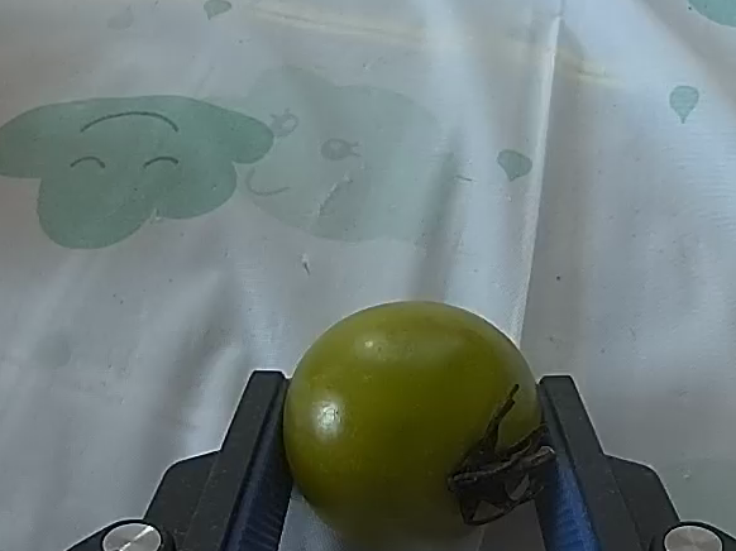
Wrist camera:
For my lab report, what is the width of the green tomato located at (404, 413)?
3.6 cm.
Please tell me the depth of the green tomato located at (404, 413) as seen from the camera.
9.8 cm.
